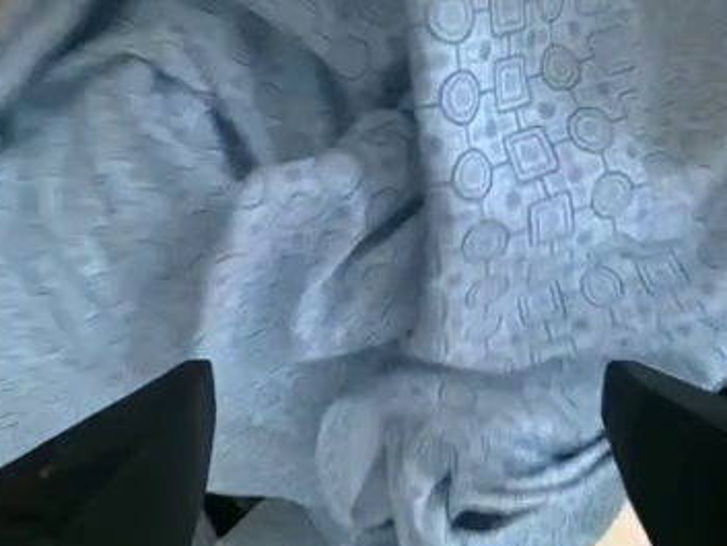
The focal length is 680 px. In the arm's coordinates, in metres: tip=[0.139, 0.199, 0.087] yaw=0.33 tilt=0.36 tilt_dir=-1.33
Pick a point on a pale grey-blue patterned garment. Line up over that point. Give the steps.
Pale grey-blue patterned garment: pixel (410, 211)
Where the gripper would land: (414, 194)
Error right in the image ≈ 0.000 m
Error up in the image ≈ -0.004 m
Image right, in the arm's axes = (cos(yaw), sin(yaw)) = (cos(0.33), sin(0.33)) = (0.946, 0.324)
Image up, in the arm's axes = (-sin(yaw), cos(yaw)) = (-0.324, 0.946)
Move = error right × image right + error up × image up = 0.000 × (0.946, 0.324) + (-0.004) × (-0.324, 0.946) = (0.001, -0.004) m
Target = tip + move = (0.139, 0.199) + (0.001, -0.004) = (0.140, 0.195) m
Distance to move = √(0.001² + (-0.004)²) = 0.004 m
Lined up already (within 0.02 m)? 0.004 < 0.02, so yes
